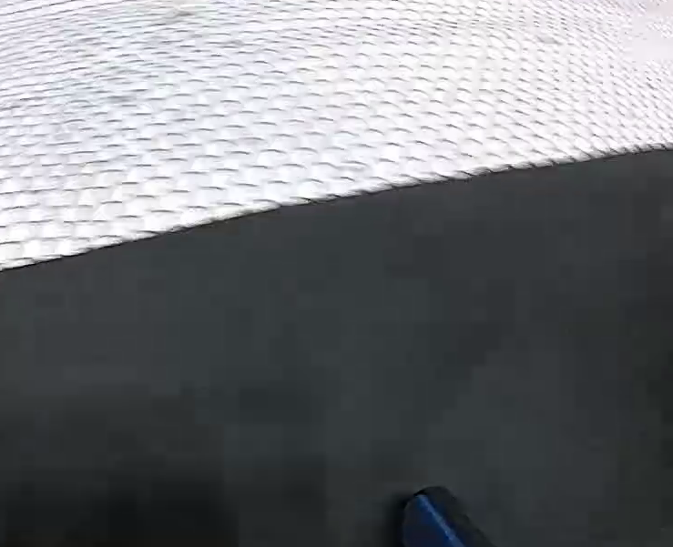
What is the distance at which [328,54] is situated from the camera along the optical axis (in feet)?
0.757

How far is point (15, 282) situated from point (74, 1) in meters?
0.194

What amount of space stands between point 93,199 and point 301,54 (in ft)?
0.373

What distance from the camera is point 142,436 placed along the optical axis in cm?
11.2

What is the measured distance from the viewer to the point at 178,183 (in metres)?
0.172

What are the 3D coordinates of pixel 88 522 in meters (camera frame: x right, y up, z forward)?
(-0.048, -0.050, 0.098)

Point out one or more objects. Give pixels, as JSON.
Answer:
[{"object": "white mesh-patterned mattress", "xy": [136, 101]}]

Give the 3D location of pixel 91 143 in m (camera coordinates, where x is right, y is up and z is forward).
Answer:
(-0.081, 0.047, 0.179)

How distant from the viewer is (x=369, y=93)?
0.217m

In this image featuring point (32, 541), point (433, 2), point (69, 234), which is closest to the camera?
point (32, 541)

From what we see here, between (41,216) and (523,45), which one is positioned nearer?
(41,216)

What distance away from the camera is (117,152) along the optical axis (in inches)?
6.99

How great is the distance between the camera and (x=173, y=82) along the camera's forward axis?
206 mm

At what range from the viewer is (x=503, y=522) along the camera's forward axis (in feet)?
0.379

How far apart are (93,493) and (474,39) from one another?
0.254 meters

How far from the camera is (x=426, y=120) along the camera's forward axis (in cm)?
21.1

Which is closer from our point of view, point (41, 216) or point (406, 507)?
point (406, 507)

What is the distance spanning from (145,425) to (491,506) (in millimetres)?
80
